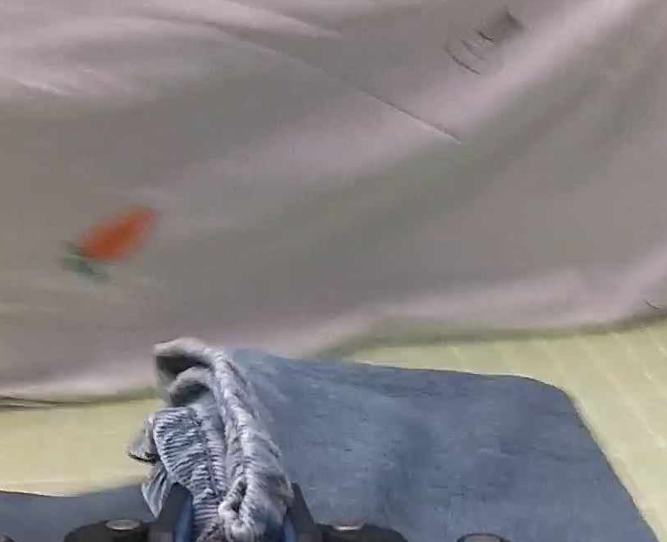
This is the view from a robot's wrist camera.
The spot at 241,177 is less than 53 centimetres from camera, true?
yes
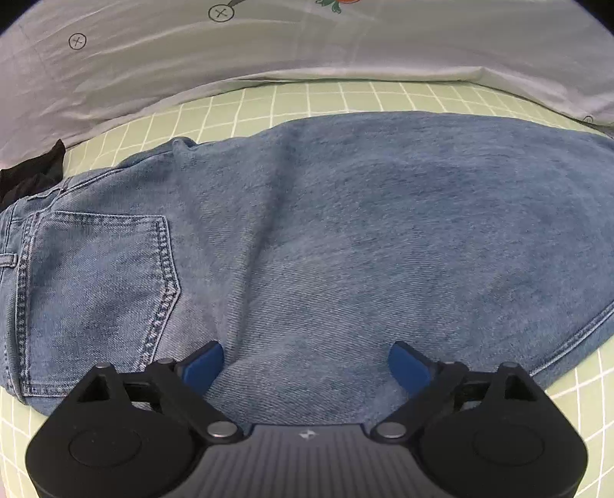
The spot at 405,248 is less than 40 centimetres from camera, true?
yes
